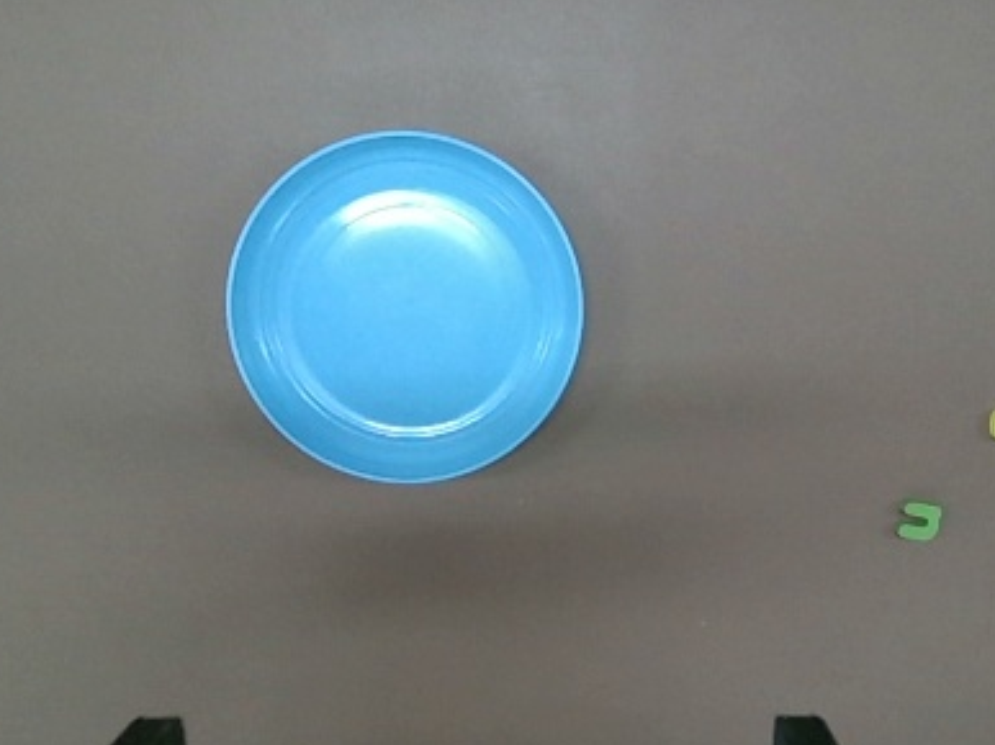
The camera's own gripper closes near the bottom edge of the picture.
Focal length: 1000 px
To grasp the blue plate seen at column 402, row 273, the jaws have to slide left.
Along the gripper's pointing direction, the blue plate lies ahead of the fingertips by 41.6 centimetres.
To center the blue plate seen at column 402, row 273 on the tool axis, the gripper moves 7.2 centimetres left and 7.6 centimetres up.
